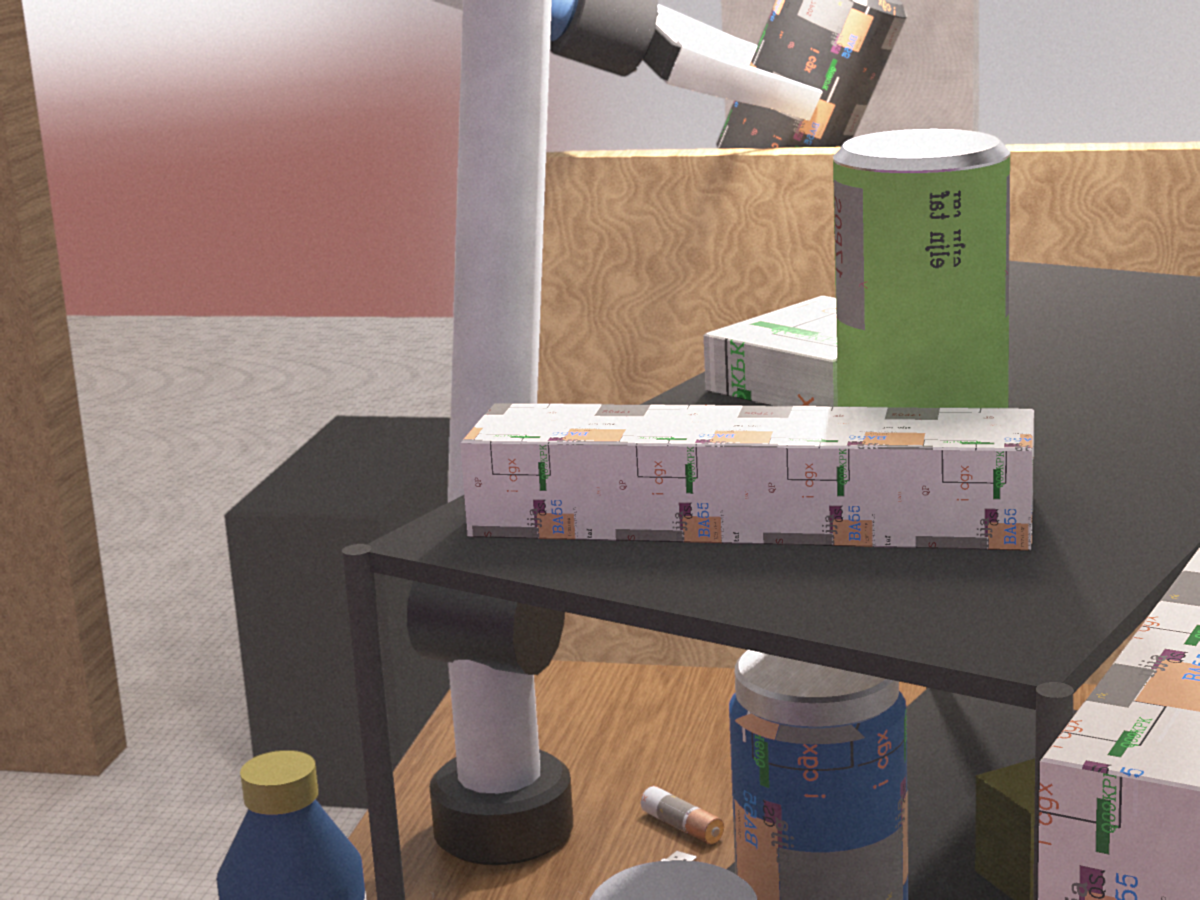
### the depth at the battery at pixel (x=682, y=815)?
Looking through the camera, the battery at pixel (x=682, y=815) is about 41.8 in away.

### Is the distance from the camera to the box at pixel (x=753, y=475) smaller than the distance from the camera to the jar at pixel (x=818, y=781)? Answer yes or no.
yes

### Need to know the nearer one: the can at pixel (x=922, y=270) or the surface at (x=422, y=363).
When the can at pixel (x=922, y=270) and the surface at (x=422, y=363) are compared by distance to the camera, the closer is the can at pixel (x=922, y=270).

